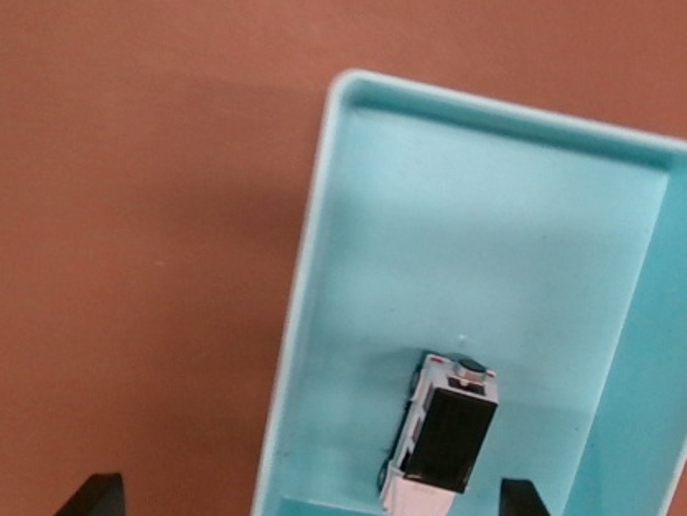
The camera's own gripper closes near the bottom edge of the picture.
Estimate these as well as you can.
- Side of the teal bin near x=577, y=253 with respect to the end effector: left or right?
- Right
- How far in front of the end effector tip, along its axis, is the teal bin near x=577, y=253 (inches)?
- 11 inches
